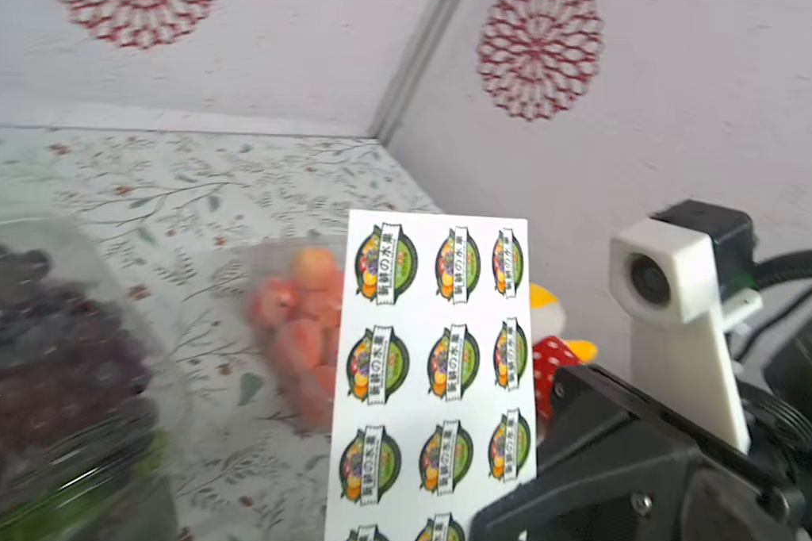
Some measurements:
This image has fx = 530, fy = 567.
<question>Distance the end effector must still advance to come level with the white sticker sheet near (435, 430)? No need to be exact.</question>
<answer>2 in</answer>
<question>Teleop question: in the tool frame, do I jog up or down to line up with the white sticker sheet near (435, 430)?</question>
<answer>down</answer>
